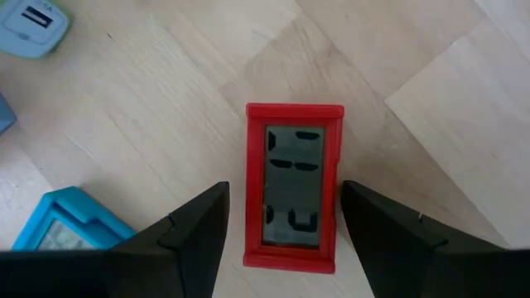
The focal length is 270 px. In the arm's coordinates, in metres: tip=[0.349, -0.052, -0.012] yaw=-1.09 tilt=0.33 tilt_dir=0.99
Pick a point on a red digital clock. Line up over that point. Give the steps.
Red digital clock: at (295, 131)
Spot straight below the gripper: (289, 192)
Error right in the image ≈ 0.002 m
Error up in the image ≈ 0.026 m
Image right, in the arm's axes = (cos(yaw), sin(yaw)) = (cos(-1.09), sin(-1.09)) = (0.462, -0.887)
Image up, in the arm's axes = (-sin(yaw), cos(yaw)) = (0.887, 0.462)
Move = error right × image right + error up × image up = 0.002 × (0.462, -0.887) + 0.026 × (0.887, 0.462) = (0.024, 0.010) m
New position = tip + move = (0.349, -0.052) + (0.024, 0.010) = (0.373, -0.042) m
Distance to move = √(0.024² + 0.010²) = 0.026 m
Lined up to begin with (within 0.02 m)? 0.026 ≥ 0.02, so no
